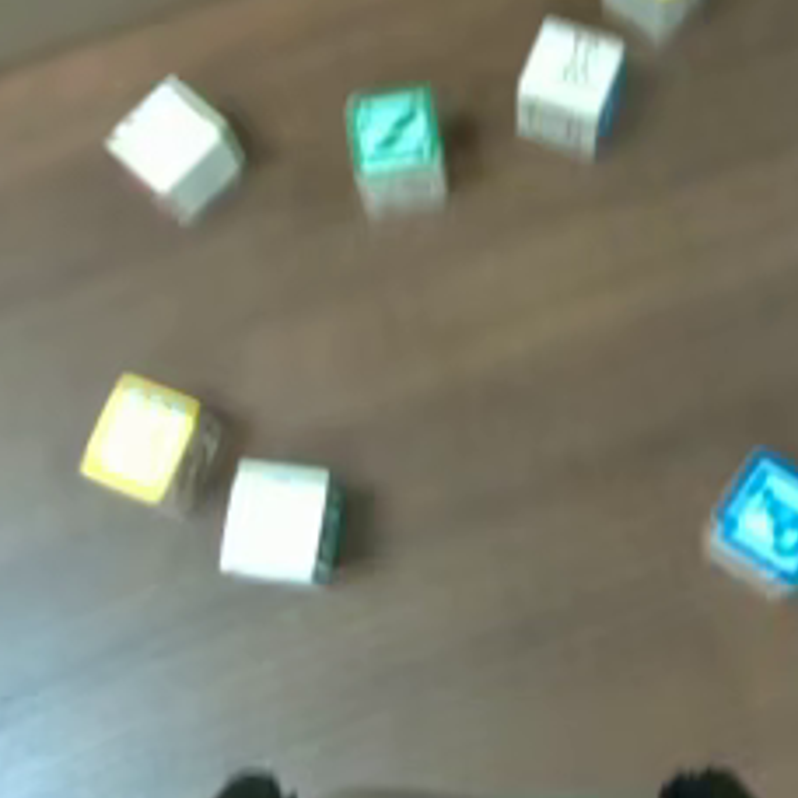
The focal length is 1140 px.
### Seen from the camera, does reaching the white cube @ [173, 145] from its left put the hand between the blue-bordered cube @ [778, 519] and the white cube @ [173, 145]?
no

### To move the yellow cube @ [155, 435] onto the spot of the blue-bordered cube @ [778, 519] by the shortest path, which way does it go in the image, left or right?
right

